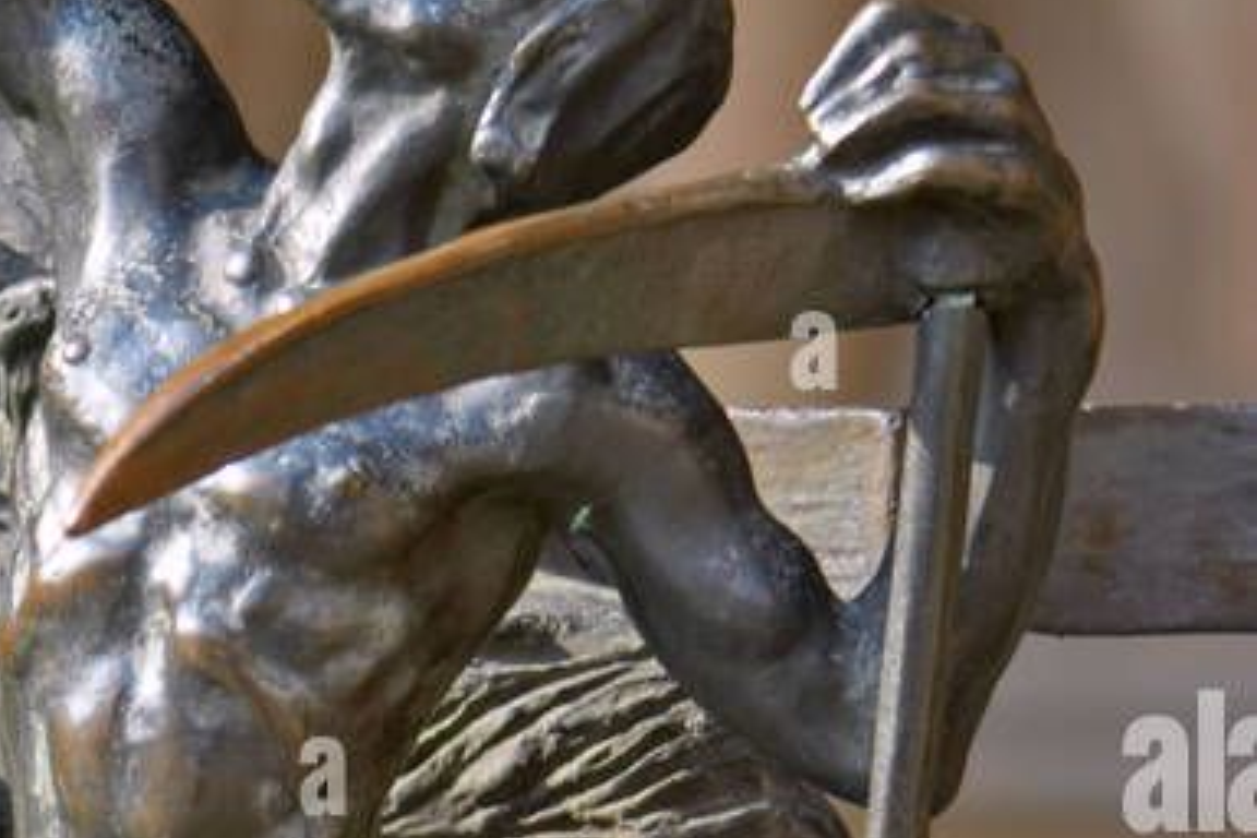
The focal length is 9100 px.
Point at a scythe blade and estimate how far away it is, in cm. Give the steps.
Position in the image: (531, 312)
Edges: (76, 495), (921, 214)
Size in the image = sqrt((921 - 76)**2 + (495 - 214)**2) = 890 px
Physical size ~ 9.3 cm
Depth = focal length * physical size / size in the image = 9100 * 9.3 / 890 = 95.1 cm
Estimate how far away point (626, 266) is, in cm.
94.5
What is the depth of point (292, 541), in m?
0.97
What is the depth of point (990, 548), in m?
0.97
